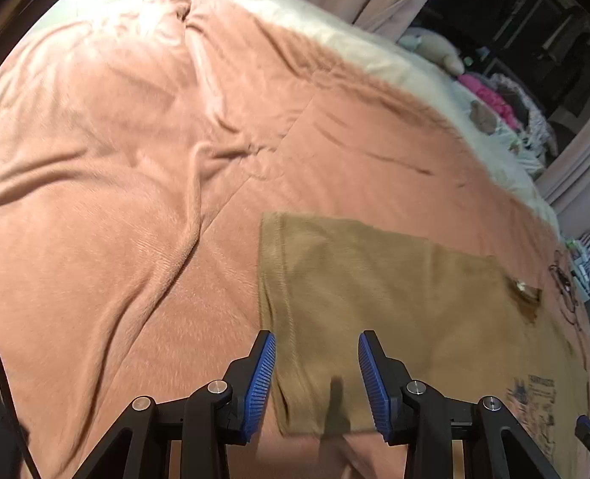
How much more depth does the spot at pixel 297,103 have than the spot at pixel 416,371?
Around 0.245 meters

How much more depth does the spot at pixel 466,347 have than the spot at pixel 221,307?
Around 0.051 meters

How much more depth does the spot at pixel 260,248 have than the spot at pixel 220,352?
Around 0.061 meters

